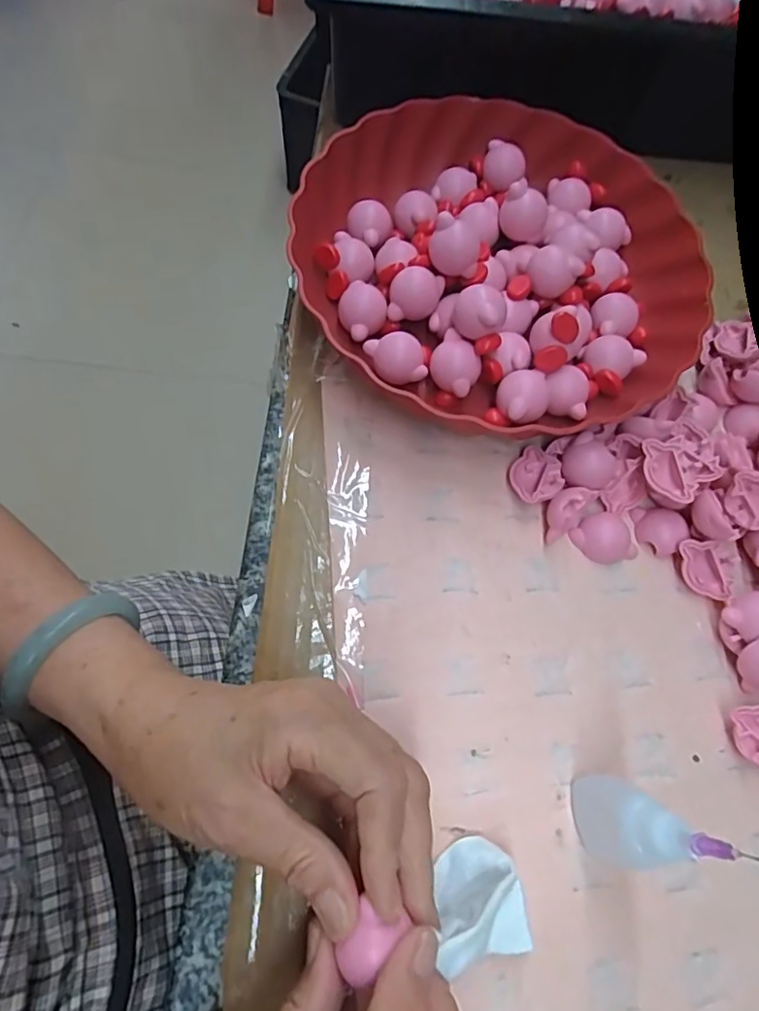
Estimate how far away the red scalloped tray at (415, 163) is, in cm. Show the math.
Endpoints: (292, 266), (710, 266)
Actual size ≈ 26.3 cm
Apparent size = 710 - 292 = 418 px
Focal length ≈ 560 px
Distance = focal length × actual size / apparent size = 560 × 26.3 / 418 = 35.2 cm
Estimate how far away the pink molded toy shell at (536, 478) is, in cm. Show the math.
Endpoints: (533, 445), (533, 504)
Actual size ≈ 3.3 cm
Apparent size = 504 - 445 = 59 px
Distance = focal length × actual size / apparent size = 560 × 3.3 / 59 = 31.3 cm
